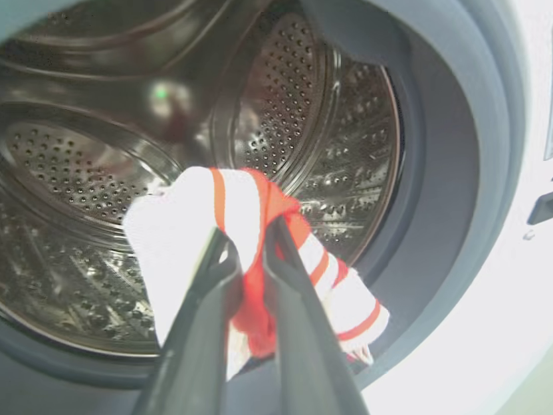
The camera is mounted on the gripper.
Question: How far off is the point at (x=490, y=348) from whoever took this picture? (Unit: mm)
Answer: Roughly 290 millimetres from the viewpoint.

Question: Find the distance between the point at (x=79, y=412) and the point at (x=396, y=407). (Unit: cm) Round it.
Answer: I'd say 27 centimetres.

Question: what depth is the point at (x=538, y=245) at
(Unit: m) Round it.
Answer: About 0.23 metres from the camera.

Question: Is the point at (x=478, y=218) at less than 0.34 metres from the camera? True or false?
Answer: true

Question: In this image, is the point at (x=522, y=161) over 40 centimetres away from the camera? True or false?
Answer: false

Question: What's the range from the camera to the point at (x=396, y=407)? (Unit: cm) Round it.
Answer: 31 centimetres, roughly.

